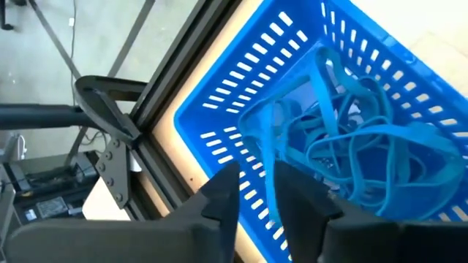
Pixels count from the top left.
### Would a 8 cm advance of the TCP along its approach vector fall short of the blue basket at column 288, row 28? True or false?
False.

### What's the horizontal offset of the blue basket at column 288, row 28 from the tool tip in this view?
Right by 0.8 in.

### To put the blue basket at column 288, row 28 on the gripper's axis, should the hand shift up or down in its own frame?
Up.

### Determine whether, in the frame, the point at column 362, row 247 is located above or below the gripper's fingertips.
Below.

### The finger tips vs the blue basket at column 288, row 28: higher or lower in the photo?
Lower.

